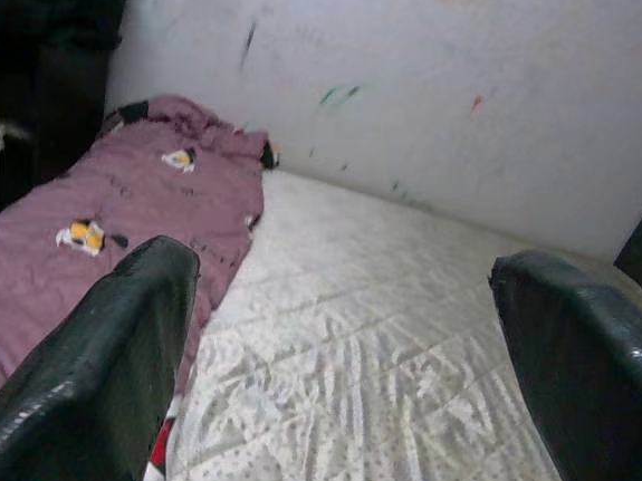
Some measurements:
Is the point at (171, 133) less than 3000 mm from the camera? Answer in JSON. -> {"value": true}
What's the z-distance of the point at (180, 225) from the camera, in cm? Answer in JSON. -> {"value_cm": 89.3}
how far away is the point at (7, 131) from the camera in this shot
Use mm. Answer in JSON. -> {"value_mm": 1076}
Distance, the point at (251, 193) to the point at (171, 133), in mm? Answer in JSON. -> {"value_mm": 338}
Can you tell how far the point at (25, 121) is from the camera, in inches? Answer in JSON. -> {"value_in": 42.0}
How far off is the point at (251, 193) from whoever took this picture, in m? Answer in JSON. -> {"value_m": 1.131}
